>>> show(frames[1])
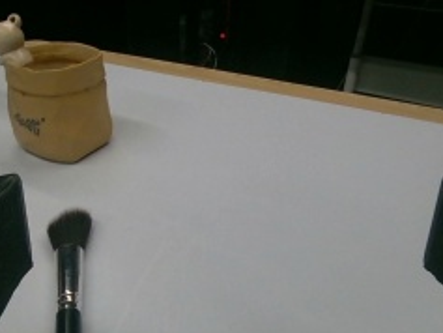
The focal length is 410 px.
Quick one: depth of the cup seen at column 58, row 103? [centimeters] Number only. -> 29.1
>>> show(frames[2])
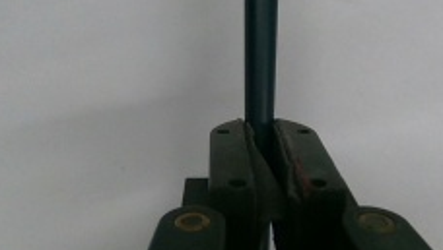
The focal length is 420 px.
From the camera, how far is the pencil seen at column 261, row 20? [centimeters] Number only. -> 8.5
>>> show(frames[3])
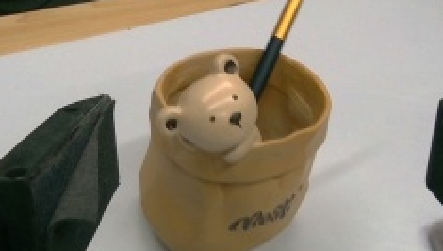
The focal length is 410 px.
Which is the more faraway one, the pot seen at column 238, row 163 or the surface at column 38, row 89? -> surface at column 38, row 89
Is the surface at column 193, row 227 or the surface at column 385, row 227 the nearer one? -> surface at column 193, row 227
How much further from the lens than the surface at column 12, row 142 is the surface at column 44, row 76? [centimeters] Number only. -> 4.7
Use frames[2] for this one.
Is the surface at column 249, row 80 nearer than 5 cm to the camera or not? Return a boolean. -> False
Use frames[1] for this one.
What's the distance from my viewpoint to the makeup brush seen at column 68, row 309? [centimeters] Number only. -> 18.6
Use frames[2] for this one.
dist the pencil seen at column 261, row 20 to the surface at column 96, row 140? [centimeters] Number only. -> 6.9
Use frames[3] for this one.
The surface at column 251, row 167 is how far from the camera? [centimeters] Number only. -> 15.8
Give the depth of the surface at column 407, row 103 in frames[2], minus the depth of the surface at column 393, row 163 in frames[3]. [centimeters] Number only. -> -13.2
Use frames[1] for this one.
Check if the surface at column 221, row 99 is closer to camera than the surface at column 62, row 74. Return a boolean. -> False
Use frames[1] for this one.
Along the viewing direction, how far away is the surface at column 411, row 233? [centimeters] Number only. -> 26.1
